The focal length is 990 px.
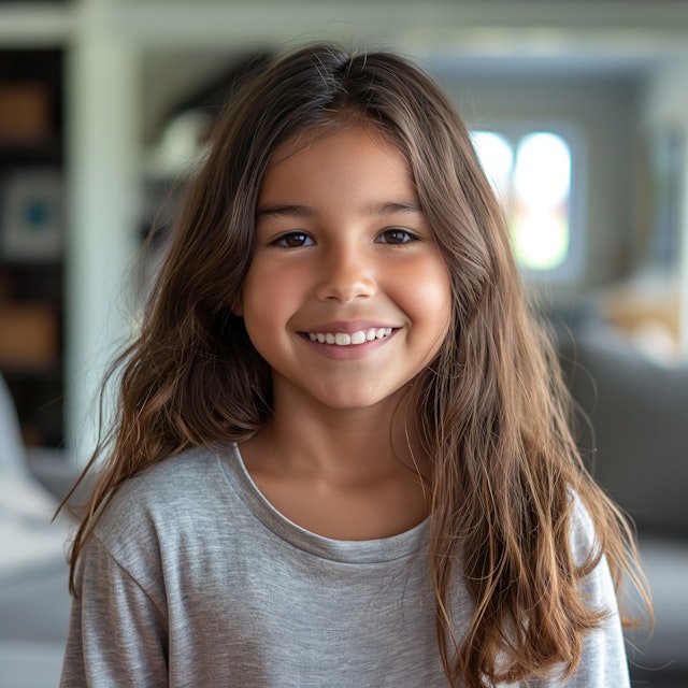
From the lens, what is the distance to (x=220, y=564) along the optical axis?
89 cm

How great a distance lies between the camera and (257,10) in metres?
4.32

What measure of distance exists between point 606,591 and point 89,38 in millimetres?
4059

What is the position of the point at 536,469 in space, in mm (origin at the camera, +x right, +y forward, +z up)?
(191, 975, -124)

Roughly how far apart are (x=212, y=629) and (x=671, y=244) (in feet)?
23.4

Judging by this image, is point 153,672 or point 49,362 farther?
point 49,362

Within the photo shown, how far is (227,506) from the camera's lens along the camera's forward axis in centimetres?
92

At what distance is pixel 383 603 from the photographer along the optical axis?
88 cm

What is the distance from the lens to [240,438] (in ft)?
3.19

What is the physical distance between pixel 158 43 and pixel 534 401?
12.6 ft

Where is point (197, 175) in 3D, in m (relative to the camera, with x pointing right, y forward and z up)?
(-0.15, 1.01, 0.17)

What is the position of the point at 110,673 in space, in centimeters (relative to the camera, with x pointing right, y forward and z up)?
(-21, 90, -30)

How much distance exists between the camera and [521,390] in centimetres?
102

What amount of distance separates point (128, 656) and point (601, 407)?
1524mm

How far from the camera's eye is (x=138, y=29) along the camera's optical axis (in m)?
4.42

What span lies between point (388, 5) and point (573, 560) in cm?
373

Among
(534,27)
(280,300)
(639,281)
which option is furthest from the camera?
(639,281)

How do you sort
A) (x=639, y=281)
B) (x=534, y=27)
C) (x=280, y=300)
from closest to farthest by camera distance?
(x=280, y=300)
(x=534, y=27)
(x=639, y=281)

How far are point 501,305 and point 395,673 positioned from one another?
366 millimetres

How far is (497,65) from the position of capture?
8477mm

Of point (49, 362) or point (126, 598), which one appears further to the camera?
point (49, 362)

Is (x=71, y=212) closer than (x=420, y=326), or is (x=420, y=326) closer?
(x=420, y=326)

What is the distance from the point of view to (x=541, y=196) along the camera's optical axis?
9.16m
